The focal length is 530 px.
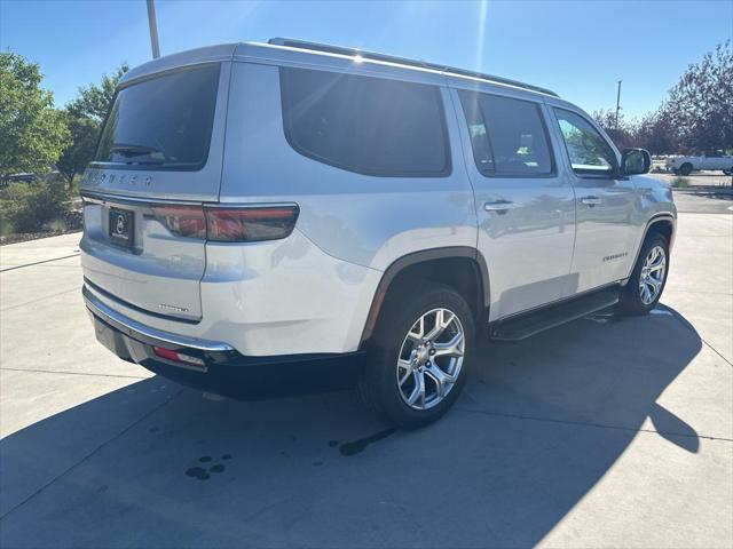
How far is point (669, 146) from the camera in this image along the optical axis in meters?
44.1

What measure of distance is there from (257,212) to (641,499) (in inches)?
90.1

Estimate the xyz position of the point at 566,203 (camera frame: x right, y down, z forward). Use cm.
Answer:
(147, -53, 387)

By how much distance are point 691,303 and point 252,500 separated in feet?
17.9

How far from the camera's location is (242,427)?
3266 millimetres

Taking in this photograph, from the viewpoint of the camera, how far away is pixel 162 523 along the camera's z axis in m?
2.41

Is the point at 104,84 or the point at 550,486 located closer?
the point at 550,486

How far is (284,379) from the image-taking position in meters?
2.53

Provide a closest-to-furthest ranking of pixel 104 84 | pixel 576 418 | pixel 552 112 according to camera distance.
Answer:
pixel 576 418
pixel 552 112
pixel 104 84

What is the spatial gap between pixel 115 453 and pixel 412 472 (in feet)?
5.54

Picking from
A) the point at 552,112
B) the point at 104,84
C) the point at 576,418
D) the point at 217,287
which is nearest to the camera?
the point at 217,287

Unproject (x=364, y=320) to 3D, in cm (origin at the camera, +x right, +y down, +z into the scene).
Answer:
(-1, 24, 271)

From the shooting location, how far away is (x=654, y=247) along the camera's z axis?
17.3 feet

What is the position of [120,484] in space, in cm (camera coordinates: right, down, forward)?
(-126, 108, 270)

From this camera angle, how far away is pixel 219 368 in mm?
2424

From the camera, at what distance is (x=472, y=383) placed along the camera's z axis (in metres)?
3.84

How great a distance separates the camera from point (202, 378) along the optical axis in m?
2.50

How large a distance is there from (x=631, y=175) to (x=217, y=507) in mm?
4234

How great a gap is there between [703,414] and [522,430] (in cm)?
123

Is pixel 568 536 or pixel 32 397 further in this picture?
pixel 32 397

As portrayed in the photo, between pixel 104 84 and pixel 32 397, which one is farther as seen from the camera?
pixel 104 84

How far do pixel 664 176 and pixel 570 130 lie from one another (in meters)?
39.7

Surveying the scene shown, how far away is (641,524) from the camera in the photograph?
2.38 metres
